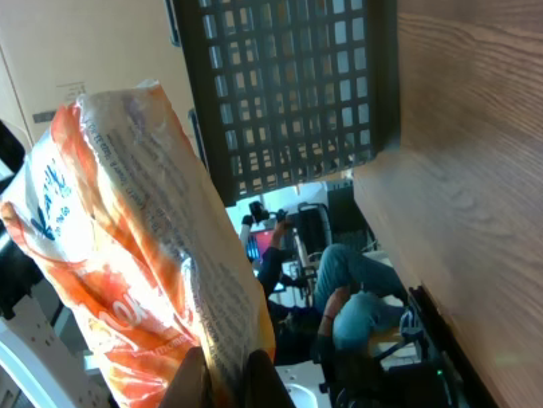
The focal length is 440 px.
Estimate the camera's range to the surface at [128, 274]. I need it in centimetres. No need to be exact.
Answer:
Roughly 10 centimetres from the viewpoint.
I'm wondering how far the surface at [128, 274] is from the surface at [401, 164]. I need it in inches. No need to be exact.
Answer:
Estimated: 23 inches.
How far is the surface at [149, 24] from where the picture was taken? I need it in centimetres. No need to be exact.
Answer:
That's 99 centimetres.
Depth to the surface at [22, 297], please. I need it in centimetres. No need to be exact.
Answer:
Roughly 46 centimetres.
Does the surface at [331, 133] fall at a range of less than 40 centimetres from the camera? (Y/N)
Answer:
N
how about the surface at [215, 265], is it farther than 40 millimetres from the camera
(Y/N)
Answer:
Y
